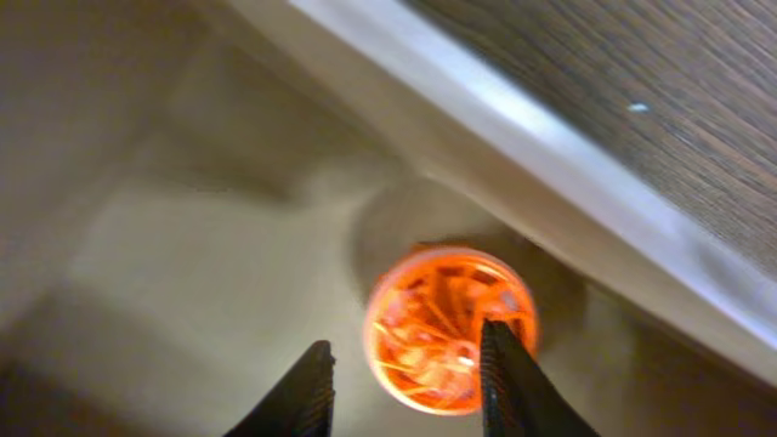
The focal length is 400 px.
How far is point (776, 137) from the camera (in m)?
0.138
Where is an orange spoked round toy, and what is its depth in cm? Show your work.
Location: (449, 289)
Edge pixels: (384, 388), (507, 267)
Span in pixels = √((507 − 384)² + (388 − 267)²) = 173 px
Actual span ≈ 5.3 cm
Depth = focal length × actual span / span in pixels = 400 × 5.3 / 173 = 12.3 cm
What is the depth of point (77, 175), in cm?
13.4
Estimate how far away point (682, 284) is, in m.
0.143
